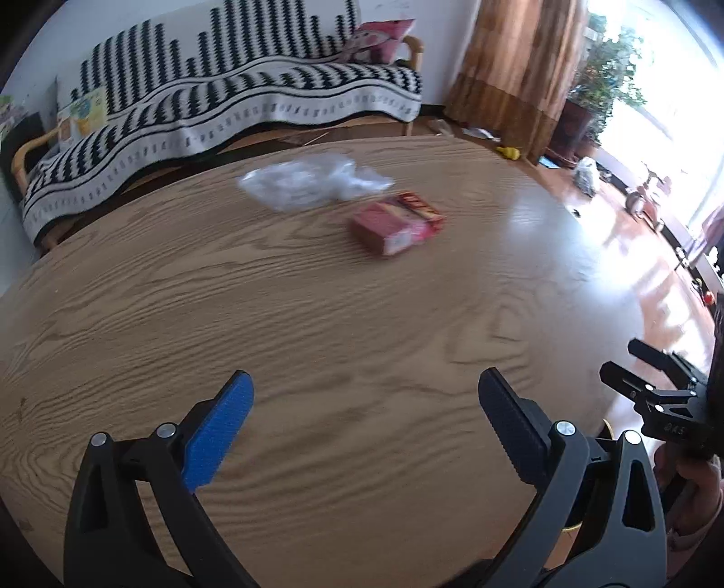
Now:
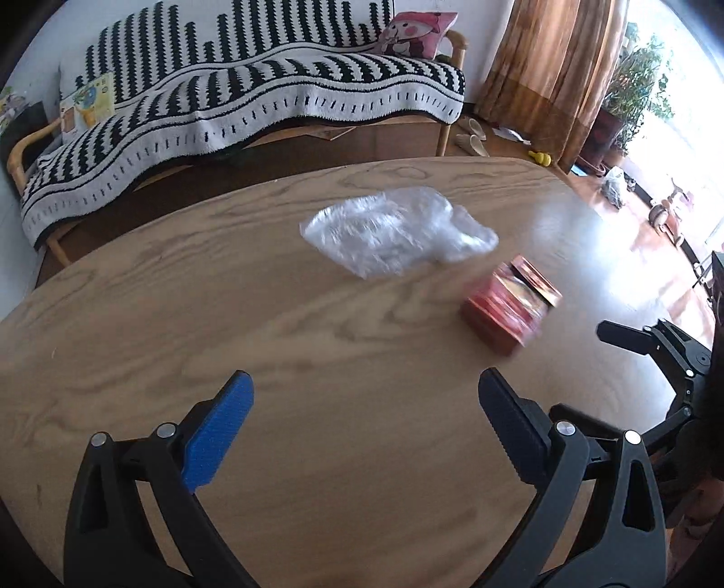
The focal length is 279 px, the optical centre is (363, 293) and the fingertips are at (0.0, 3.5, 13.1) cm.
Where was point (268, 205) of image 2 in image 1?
[225, 178]
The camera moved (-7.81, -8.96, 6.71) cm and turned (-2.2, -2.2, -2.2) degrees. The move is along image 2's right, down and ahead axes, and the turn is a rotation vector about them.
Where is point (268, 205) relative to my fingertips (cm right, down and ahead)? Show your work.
In image 1: (225, 178)
Lens distortion: too large to triangulate
Estimated depth ≈ 26.7 cm
Right of the camera ≈ -9.9 cm
Down from the camera ≈ -9.1 cm
Offset = (right, down, depth) − fingertips = (-9.9, -9.1, 26.7) − (0.0, 3.5, 13.1) = (-9.9, -12.6, 13.6) cm
If I closed now, would that point be between the fingertips? no
